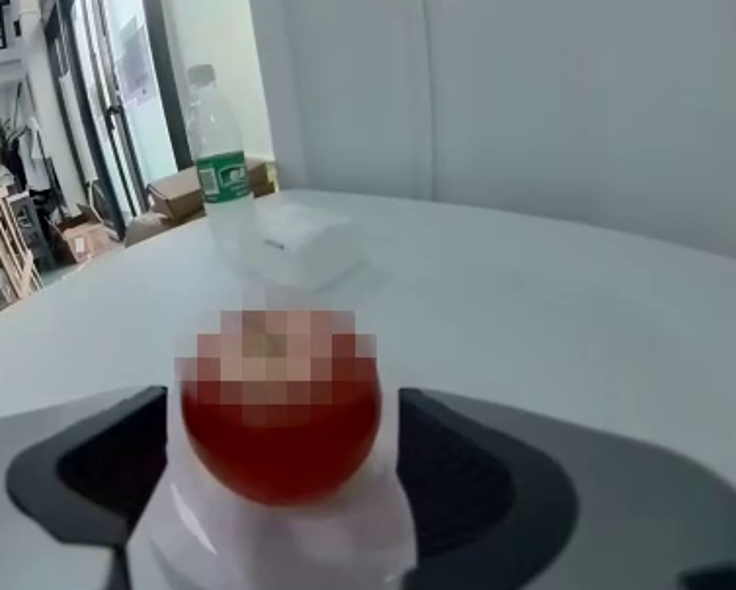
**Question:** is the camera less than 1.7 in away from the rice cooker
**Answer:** Can't see any rice cooker.

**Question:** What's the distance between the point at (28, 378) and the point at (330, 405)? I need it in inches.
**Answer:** 11.6 in.

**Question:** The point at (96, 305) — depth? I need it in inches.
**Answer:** 9.4 in.

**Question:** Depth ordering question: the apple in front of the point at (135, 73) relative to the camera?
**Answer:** Yes.

